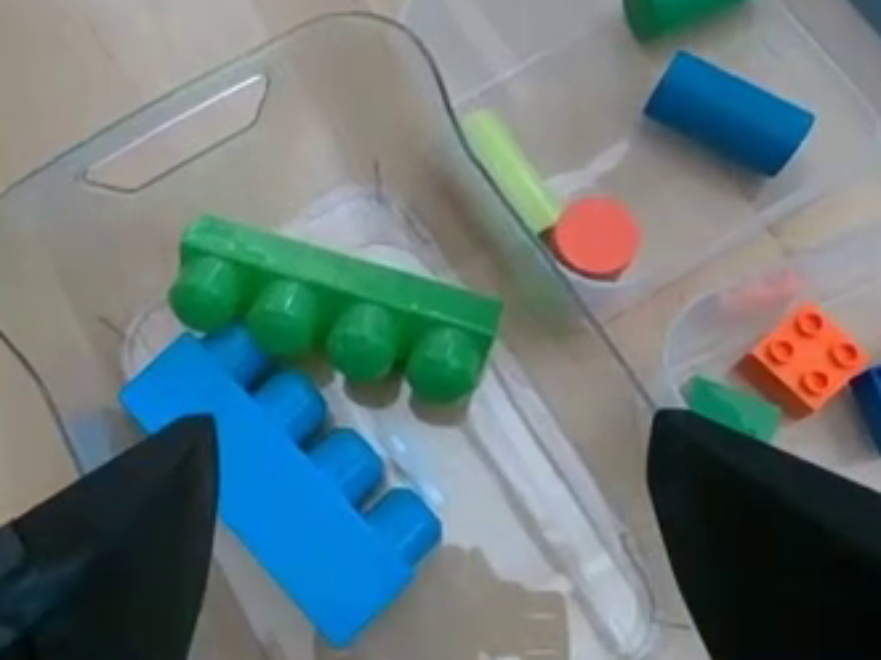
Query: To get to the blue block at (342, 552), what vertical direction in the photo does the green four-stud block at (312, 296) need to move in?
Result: down
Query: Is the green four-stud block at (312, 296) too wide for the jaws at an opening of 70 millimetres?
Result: no
